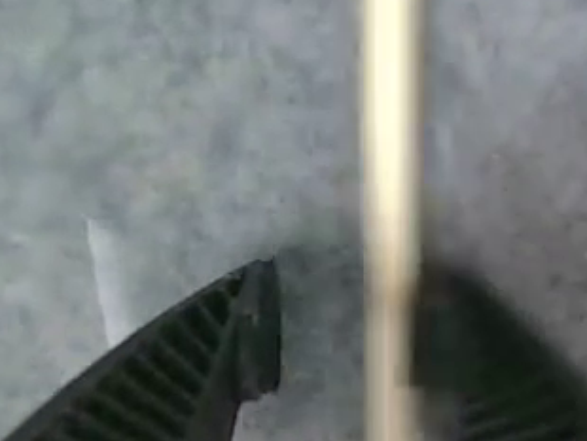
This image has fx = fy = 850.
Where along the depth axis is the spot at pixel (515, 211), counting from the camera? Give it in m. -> 0.125 metres.
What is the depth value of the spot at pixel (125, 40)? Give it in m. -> 0.117 metres.
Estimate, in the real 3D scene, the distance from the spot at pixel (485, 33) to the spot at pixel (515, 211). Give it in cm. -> 2.7 centimetres.
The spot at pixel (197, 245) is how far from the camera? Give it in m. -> 0.124 metres.
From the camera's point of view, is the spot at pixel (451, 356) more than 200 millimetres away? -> No.
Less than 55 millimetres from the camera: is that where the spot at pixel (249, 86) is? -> No.
